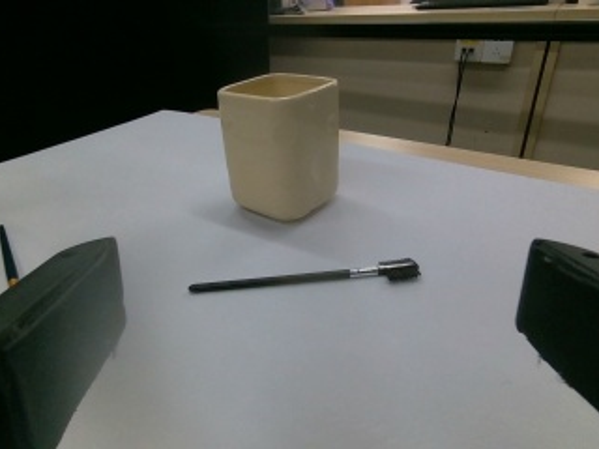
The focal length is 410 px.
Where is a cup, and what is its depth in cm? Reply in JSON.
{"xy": [277, 107], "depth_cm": 29.9}
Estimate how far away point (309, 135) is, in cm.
32.4
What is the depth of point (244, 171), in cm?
35.0
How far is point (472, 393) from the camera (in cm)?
20.1
